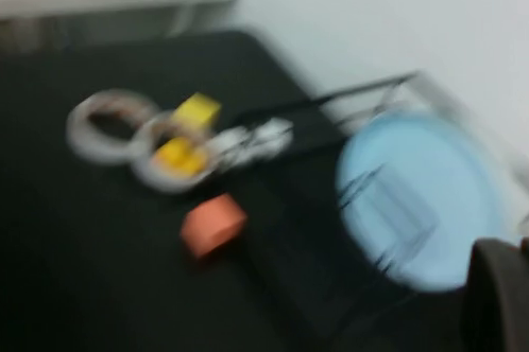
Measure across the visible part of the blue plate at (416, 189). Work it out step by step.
Physical size: about 16.0 cm
Edges: (365, 255), (472, 143)
Size in pixels = sqrt((472 - 365)^2 + (255 - 143)^2) = 155 px
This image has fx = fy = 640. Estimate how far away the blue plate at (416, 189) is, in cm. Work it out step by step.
Depth = focal length * physical size / size in pixels = 640 * 16.0 / 155 = 66.1 cm
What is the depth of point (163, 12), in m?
0.949
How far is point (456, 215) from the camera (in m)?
0.676
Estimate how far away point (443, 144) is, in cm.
68.2
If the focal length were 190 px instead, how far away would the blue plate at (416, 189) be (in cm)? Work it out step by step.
Depth = focal length * physical size / size in pixels = 190 * 16.0 / 155 = 19.6 cm
